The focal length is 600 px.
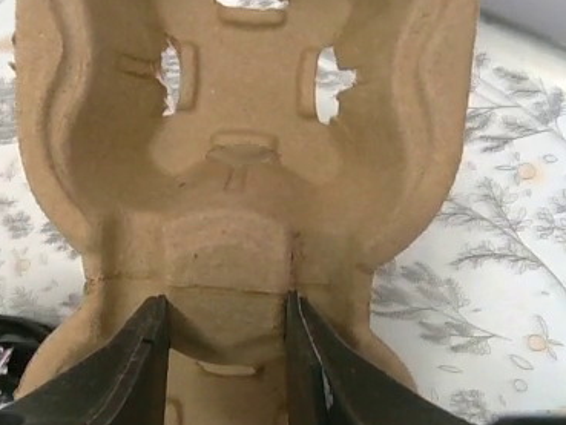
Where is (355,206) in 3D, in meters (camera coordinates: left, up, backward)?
(-0.018, 0.001, -0.154)

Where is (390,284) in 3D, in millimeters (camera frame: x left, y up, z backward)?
(-57, -39, -329)

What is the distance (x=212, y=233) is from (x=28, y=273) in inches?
10.73

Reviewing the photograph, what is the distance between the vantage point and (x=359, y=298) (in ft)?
0.483

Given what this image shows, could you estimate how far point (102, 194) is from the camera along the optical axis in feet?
0.472

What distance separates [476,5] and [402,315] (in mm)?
213

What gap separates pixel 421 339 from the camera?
31.9 centimetres

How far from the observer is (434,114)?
0.138 m

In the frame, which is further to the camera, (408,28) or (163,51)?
(163,51)

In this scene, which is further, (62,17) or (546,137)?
(546,137)

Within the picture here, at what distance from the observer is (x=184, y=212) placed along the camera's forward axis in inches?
5.79

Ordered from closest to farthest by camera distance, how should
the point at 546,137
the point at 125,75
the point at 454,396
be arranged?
the point at 125,75 → the point at 454,396 → the point at 546,137

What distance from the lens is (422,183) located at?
0.139 metres

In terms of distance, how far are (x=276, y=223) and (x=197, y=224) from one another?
0.063 feet

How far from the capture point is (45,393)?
0.265ft

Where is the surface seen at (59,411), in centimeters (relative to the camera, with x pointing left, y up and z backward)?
(2.8, -2.5, -7.4)

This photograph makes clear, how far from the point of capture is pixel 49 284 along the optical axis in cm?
36.5

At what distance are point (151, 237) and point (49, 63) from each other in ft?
0.150

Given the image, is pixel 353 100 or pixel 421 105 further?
pixel 353 100

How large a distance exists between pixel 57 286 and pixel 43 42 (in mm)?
262

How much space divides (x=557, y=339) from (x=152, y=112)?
0.241 meters

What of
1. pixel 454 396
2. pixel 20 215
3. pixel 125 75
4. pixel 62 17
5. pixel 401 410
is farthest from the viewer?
pixel 20 215

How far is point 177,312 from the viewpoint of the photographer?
0.460 feet
